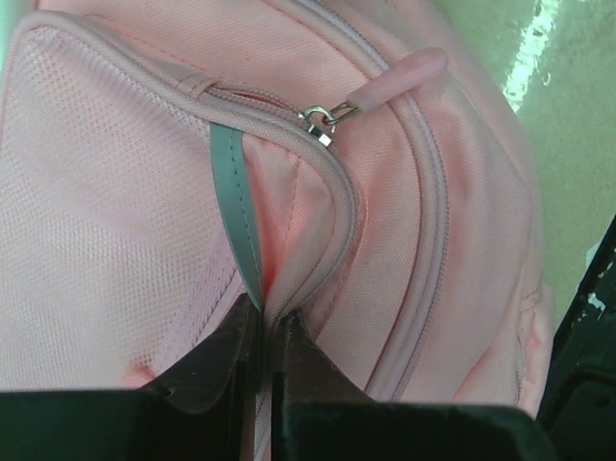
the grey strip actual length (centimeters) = 5
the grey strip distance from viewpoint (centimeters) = 13
